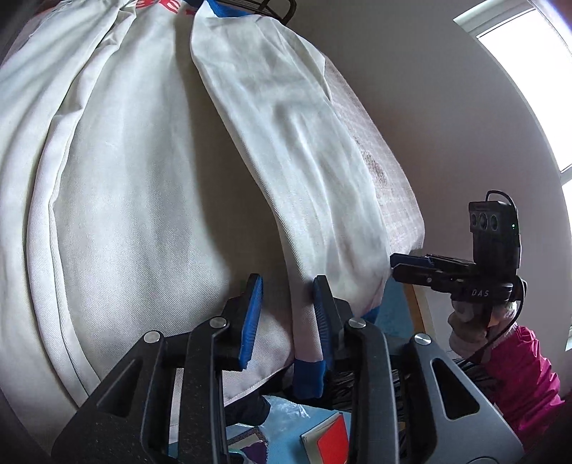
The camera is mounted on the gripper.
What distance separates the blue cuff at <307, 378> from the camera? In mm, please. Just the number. 130
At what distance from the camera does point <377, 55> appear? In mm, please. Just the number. 854
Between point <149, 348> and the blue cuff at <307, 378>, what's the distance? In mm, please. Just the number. 115
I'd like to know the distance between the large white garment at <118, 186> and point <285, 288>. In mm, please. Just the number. 122
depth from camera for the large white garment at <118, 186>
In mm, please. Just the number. 97
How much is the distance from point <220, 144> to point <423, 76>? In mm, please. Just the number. 1175
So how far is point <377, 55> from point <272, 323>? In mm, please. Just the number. 1344
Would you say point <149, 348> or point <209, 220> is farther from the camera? point <209, 220>
